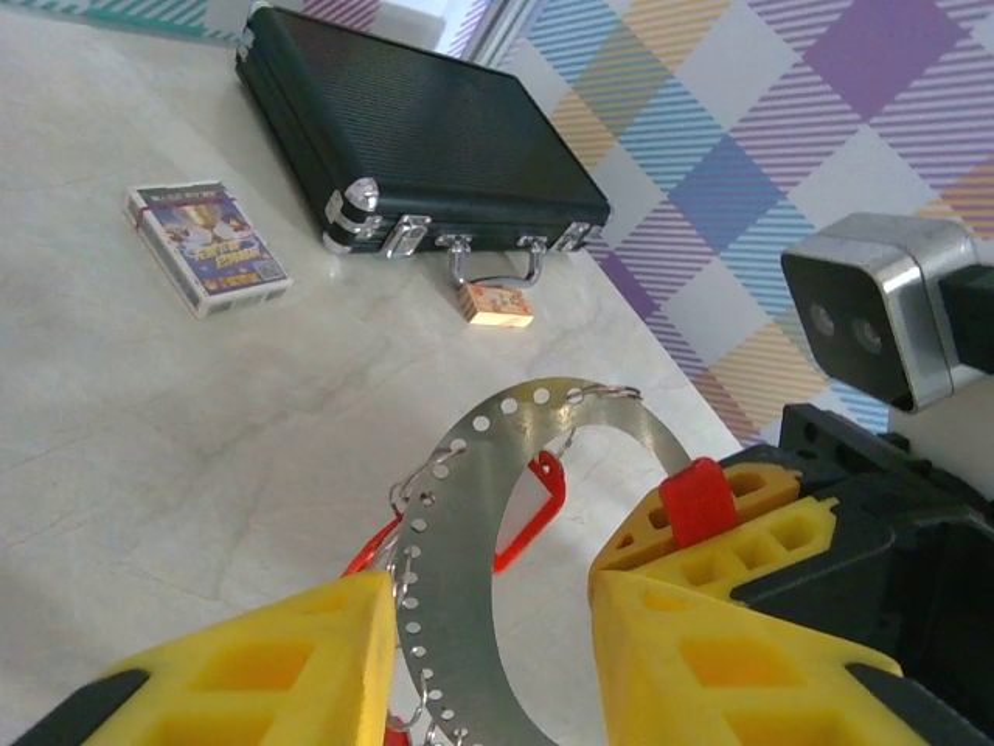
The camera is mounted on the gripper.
Loading items starting from the right side of the image, is the small orange tag near x=497, y=303 loaded before or after the red end cap near x=698, y=501? After.
In a mirror-image copy of this picture, where would the small orange tag near x=497, y=303 be relative to the red end cap near x=698, y=501: right or left? Right.
If a scanner read this picture from top to bottom, which of the red end cap near x=698, y=501 or the small orange tag near x=497, y=303 would get scanned last? The red end cap.
